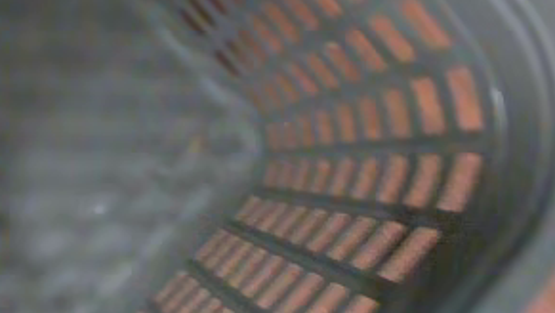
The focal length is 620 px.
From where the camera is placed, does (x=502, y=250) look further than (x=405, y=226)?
No

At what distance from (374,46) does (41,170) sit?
238 millimetres

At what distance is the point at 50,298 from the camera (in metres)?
0.399

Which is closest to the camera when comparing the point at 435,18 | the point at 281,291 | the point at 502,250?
the point at 502,250

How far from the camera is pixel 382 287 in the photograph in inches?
9.52

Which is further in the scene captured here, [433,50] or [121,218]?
[121,218]

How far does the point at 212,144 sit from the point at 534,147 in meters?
0.255

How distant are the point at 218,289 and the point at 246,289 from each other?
32mm

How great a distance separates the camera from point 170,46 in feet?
1.405

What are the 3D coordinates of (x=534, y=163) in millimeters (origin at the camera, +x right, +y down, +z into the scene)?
(90, 2, 219)

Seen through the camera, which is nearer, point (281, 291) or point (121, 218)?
point (281, 291)

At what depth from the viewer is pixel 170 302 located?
1.245 ft

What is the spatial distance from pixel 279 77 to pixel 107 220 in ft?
0.492

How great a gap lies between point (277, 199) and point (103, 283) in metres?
0.130

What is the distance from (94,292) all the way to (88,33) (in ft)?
0.568

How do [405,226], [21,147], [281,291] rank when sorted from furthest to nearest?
[21,147] → [281,291] → [405,226]

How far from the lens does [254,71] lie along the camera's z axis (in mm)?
397

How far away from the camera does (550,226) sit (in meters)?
0.211

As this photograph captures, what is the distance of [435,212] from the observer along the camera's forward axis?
9.93 inches

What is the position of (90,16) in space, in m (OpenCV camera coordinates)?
(-0.127, -0.095, 0.413)

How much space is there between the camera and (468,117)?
253 mm

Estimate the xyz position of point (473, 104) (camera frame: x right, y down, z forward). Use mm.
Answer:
(78, -21, 248)

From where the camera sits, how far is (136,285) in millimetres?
416
